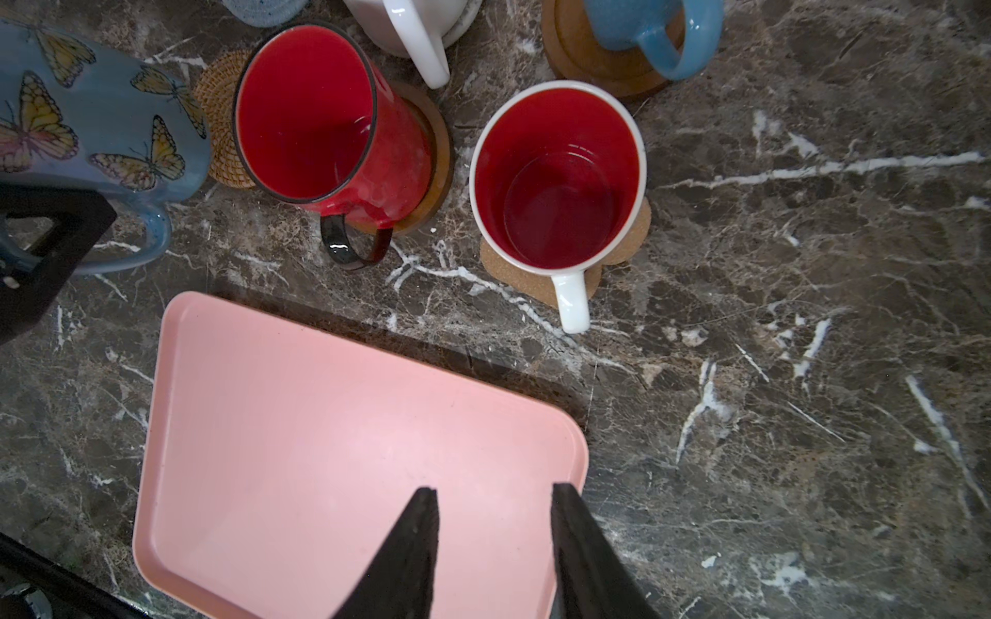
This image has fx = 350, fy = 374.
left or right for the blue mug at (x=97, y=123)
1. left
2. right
1
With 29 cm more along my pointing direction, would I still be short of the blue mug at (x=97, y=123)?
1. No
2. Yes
1
